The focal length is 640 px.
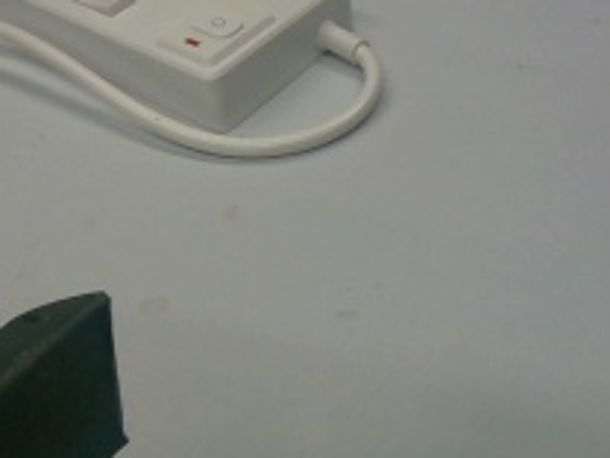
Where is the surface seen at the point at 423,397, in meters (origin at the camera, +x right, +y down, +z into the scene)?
(0.032, 0.046, 0.167)

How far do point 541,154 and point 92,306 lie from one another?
186 millimetres

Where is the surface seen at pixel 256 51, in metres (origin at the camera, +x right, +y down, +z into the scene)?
(-0.017, -0.066, 0.245)

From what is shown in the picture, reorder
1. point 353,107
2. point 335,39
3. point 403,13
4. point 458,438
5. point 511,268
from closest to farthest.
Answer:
point 458,438, point 511,268, point 353,107, point 335,39, point 403,13

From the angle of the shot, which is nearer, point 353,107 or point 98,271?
point 98,271

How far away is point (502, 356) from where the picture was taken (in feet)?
0.569

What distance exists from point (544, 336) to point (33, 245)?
0.165 m

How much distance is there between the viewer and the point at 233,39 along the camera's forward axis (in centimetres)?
24.1

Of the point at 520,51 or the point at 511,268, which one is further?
the point at 520,51

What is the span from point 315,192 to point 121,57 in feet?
0.322

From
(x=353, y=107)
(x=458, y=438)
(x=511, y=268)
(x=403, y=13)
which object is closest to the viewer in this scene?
(x=458, y=438)

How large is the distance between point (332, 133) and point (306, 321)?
0.263 ft

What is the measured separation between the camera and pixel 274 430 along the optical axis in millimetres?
165

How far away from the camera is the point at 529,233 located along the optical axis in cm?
20.3

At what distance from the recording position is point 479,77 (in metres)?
0.262

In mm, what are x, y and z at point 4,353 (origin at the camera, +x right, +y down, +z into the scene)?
(-35, 15, 76)

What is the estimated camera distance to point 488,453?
15.5 centimetres

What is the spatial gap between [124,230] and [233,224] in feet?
0.119

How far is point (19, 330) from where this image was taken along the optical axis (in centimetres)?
8.2

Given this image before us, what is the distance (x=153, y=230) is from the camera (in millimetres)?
218

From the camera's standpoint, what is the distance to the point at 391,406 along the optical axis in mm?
167

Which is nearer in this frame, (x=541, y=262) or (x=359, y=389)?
(x=359, y=389)

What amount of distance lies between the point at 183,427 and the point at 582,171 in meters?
0.158
